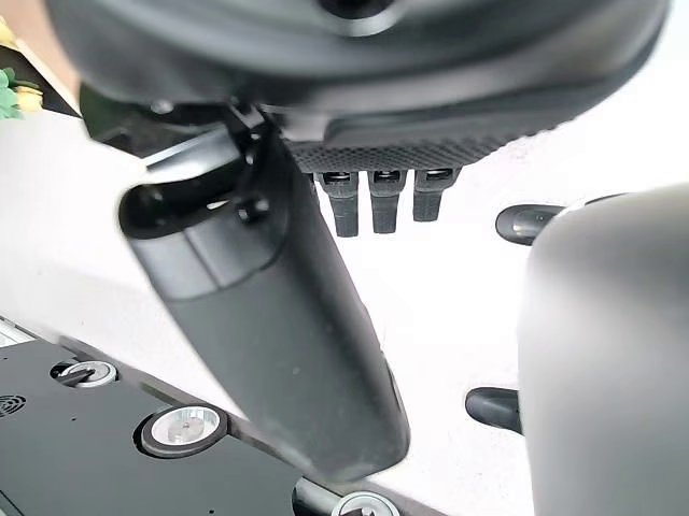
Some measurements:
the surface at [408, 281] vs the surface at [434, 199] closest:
the surface at [434, 199]
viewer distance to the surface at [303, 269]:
6.1 cm
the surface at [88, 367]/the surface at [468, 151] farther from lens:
the surface at [88, 367]
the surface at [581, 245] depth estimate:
9.5 cm
